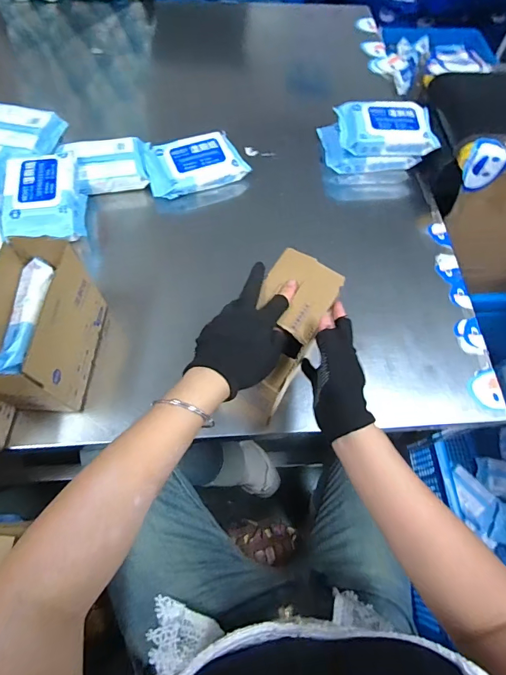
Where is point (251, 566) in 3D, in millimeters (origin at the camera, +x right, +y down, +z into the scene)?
(-2, 330, 576)

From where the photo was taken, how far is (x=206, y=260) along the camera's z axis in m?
0.715

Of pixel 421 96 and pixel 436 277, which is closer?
pixel 436 277

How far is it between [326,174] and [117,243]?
1.425 ft

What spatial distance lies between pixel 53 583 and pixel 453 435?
133.2cm

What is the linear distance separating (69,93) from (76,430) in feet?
3.426

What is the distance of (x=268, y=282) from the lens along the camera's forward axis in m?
0.485

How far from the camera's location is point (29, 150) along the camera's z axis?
2.371ft

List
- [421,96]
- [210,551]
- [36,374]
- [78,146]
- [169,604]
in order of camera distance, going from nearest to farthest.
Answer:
[36,374] < [169,604] < [210,551] < [78,146] < [421,96]

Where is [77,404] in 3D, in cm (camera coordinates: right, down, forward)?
(-24.1, 9.2, 54.8)

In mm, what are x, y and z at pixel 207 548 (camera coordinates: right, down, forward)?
(-64, 298, 565)

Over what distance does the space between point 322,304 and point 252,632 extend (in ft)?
1.080

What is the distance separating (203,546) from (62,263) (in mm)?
427

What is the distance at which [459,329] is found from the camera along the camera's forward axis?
649mm

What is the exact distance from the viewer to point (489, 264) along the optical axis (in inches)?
48.71

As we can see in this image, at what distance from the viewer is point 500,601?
35.1cm

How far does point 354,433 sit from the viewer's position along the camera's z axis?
39.4 centimetres

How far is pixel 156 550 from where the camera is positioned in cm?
53.9

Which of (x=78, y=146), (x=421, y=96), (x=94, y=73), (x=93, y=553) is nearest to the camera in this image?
(x=93, y=553)

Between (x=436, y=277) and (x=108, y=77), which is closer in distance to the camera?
(x=436, y=277)

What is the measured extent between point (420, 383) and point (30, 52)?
1.292 m

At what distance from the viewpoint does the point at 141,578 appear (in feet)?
1.727

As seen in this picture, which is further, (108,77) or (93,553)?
(108,77)
